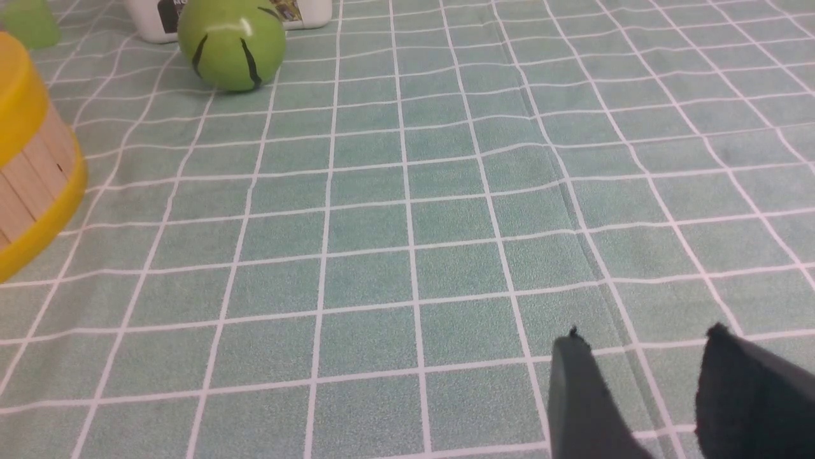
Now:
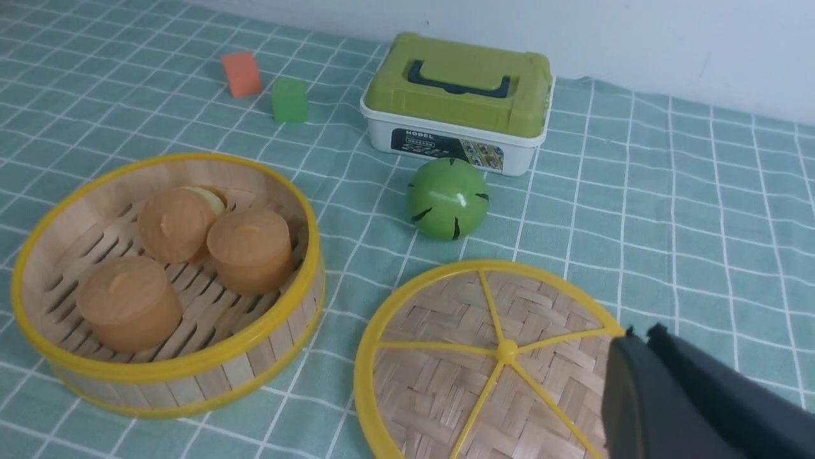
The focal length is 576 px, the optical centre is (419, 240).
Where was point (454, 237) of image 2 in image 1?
[255, 79]
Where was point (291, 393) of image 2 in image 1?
[64, 277]
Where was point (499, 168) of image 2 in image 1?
[298, 19]
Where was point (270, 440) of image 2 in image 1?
[37, 333]
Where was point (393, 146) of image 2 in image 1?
[167, 29]
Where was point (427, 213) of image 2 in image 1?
[204, 43]
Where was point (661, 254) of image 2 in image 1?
[495, 45]
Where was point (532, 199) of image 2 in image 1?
[344, 38]
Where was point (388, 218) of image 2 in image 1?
[173, 92]
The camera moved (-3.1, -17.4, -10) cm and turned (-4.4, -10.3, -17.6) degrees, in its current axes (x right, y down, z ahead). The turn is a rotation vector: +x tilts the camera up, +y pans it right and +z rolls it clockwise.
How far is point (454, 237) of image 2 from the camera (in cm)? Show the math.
Match in image 1: (255, 79)
Lens distortion: small
Without the rotation = (255, 79) rotated by (4.4, 10.3, 17.6) degrees = (421, 9)
Shift in y = 9 - 237 = -228 px
Pixels from centre = 9 - 240 = -231 px
Depth = (focal length × move down - pixels from centre × move ahead) / shift = (576 × (-17.4) - (-231) × (-10)) / (-228) = (-10022.4 - 2310) / (-228) = -12332.4 / (-228) = 54.1 cm
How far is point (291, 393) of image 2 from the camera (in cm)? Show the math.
Match in image 1: (64, 277)
Lens distortion: small
Without the rotation = (64, 277) rotated by (4.4, 10.3, 17.6) degrees = (203, 147)
Shift in y = 147 - 393 = -246 px
Pixels from centre = 147 - 240 = -93 px
Depth = (focal length × move down - pixels from centre × move ahead) / shift = (576 × (-17.4) - (-93) × (-10)) / (-246) = (-10022.4 - 930) / (-246) = -10952.4 / (-246) = 44.5 cm
